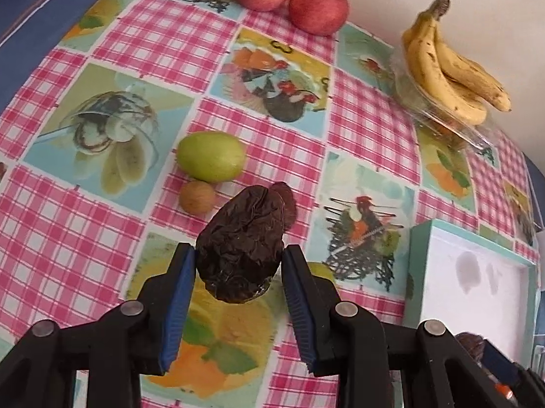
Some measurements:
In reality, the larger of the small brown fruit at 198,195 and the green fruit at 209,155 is the green fruit.
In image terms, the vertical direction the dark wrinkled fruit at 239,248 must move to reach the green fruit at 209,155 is up.
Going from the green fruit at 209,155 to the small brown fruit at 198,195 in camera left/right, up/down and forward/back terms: 0.008 m left, 0.028 m down and 0.000 m forward.
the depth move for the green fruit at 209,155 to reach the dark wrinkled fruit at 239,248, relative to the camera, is closer
